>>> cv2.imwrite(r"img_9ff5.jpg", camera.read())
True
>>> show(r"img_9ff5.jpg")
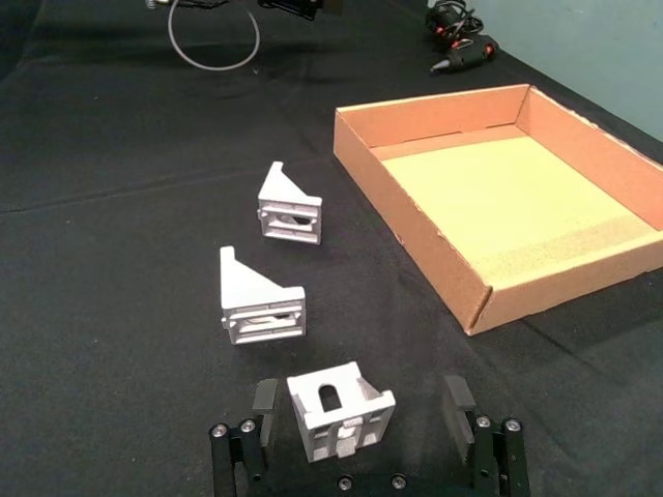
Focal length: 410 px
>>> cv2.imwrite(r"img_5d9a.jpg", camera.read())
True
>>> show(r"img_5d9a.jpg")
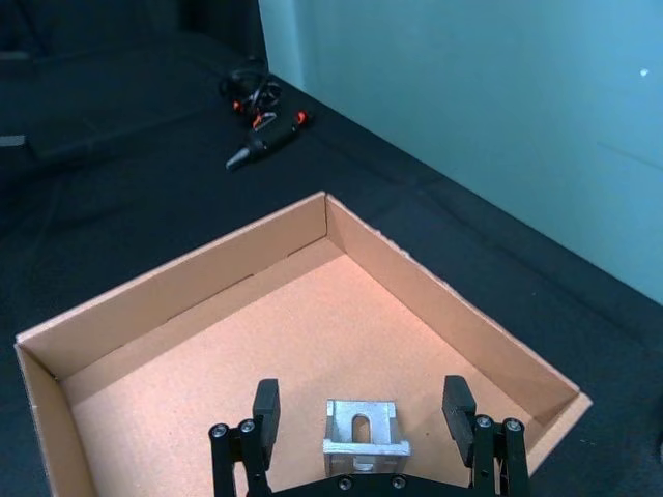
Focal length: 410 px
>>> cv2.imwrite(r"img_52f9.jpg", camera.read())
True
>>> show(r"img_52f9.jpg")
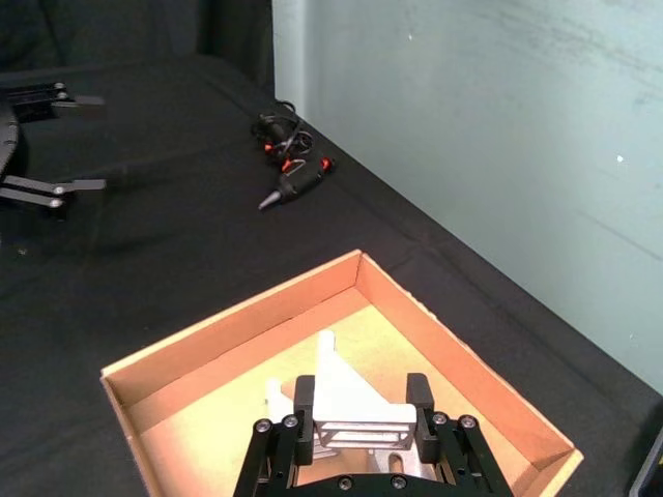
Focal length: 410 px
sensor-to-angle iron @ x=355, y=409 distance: 5.6 in.
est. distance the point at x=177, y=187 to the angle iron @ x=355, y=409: 13.9 in.
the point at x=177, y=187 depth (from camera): 16.9 in.
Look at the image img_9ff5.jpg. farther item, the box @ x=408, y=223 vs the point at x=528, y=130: The point at x=528, y=130.
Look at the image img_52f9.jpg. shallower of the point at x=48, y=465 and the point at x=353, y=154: The point at x=48, y=465.
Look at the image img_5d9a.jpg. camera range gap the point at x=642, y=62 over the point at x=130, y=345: 7.3 in.
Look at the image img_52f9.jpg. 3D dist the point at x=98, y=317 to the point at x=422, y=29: 25.8 in.
